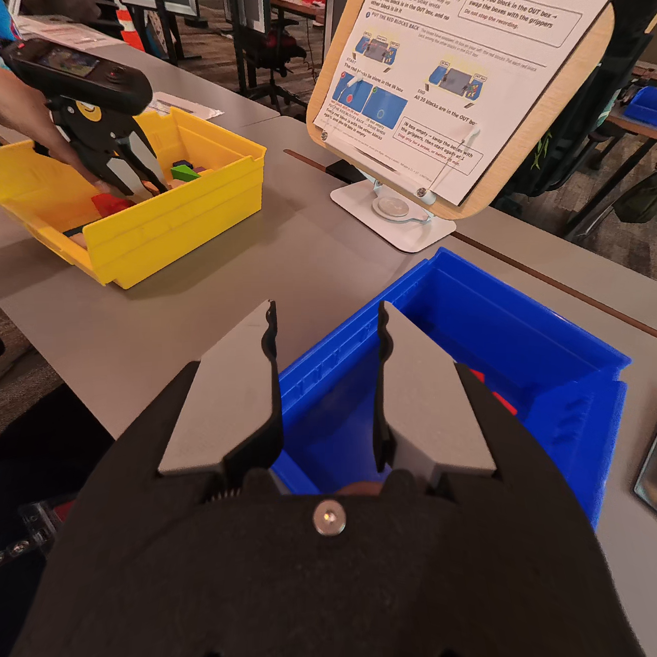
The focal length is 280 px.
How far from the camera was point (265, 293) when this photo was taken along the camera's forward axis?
39.1cm

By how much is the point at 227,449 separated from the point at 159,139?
24.01 inches

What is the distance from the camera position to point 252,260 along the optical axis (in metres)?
0.43

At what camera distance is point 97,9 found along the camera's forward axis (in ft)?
4.23

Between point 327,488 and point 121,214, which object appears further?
point 121,214

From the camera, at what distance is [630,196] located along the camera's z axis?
5.210 feet

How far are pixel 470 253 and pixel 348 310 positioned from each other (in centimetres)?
28.3

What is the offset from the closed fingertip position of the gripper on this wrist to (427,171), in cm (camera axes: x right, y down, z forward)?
(13.4, -19.7, 21.9)

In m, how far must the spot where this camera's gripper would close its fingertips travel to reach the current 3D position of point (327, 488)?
0.20

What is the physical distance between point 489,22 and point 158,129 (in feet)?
1.64

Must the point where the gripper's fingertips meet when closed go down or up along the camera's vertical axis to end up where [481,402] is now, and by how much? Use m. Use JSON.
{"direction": "down", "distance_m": 0.035}

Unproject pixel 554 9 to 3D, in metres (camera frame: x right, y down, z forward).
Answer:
(0.237, -0.333, 0.288)

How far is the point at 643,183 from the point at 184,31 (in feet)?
19.77

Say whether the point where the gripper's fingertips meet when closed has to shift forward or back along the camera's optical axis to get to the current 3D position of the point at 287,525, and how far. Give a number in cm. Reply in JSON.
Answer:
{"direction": "back", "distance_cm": 10.4}

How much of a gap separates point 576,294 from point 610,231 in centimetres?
251.3

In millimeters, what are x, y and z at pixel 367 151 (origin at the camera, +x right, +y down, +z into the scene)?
(58, -265, 412)

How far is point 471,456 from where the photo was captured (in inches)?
2.53

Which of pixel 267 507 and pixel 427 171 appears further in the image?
pixel 427 171

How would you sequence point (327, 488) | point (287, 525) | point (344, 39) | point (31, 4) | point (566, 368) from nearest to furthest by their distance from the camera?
point (287, 525) < point (327, 488) < point (566, 368) < point (344, 39) < point (31, 4)

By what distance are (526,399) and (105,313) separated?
1.733ft

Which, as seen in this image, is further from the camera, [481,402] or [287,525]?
[481,402]

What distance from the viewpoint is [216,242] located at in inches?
17.33

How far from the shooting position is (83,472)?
1.144 ft

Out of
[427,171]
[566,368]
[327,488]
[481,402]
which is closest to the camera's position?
[481,402]

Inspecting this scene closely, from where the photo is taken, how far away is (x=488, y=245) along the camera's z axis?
1.722 feet

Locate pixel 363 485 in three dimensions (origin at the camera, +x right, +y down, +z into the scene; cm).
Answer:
(3.2, 14.6, 25.6)

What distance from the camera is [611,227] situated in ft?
7.13
